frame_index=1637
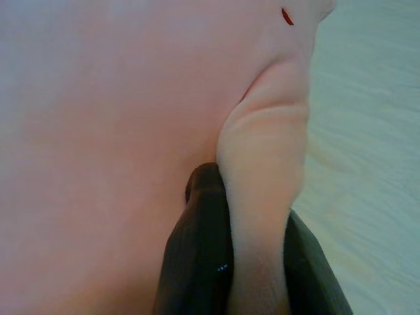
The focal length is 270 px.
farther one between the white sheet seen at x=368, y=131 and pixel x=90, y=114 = The white sheet seen at x=368, y=131
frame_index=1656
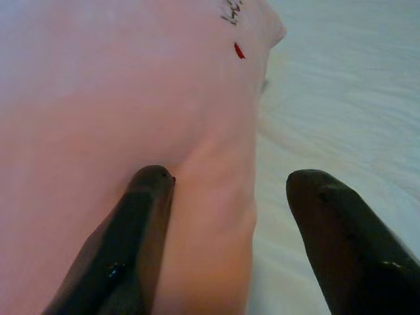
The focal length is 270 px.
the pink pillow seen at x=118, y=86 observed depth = 110 mm
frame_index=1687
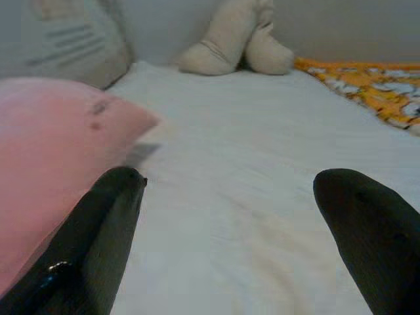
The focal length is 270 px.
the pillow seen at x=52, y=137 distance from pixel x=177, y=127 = 325 mm
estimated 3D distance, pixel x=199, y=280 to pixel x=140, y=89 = 704 mm
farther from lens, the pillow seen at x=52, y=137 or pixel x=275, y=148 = Pixel x=275, y=148
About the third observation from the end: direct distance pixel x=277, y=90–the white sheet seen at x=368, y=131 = 282 mm
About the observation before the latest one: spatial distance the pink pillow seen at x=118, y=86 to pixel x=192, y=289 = 84 mm
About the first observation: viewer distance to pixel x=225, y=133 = 89 mm
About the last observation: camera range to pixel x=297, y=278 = 279 mm
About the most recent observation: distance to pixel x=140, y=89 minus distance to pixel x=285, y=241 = 526 mm
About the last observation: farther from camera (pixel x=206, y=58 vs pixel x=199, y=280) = Pixel x=206, y=58
